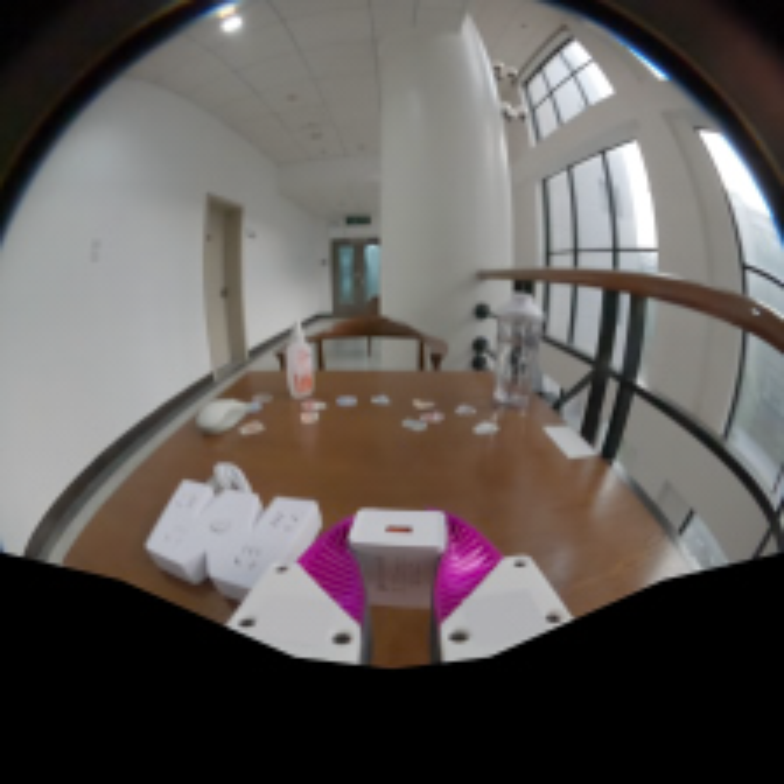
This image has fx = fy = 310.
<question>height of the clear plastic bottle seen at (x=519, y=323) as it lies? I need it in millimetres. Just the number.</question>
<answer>199</answer>
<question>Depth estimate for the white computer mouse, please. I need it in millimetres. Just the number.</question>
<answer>452</answer>
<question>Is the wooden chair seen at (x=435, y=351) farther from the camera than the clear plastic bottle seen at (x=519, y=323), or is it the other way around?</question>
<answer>wooden chair</answer>
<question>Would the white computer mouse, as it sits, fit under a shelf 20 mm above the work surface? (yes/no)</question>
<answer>no</answer>
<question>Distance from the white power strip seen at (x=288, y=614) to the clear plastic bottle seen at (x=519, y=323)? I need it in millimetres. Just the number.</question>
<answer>526</answer>
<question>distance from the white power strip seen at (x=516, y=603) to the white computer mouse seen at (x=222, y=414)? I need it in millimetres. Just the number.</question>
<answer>499</answer>
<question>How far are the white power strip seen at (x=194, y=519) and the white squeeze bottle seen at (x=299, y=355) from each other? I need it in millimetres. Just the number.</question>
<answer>391</answer>
